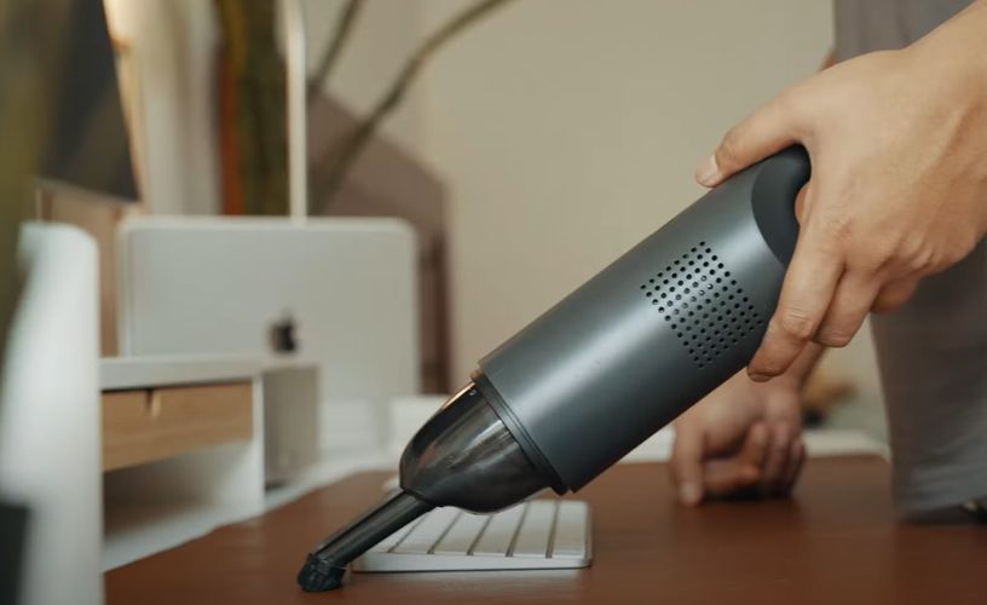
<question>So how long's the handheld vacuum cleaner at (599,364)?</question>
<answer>12.2in.</answer>
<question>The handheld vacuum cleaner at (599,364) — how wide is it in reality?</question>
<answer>3.0in.</answer>
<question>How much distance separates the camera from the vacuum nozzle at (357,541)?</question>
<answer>33.4in.</answer>
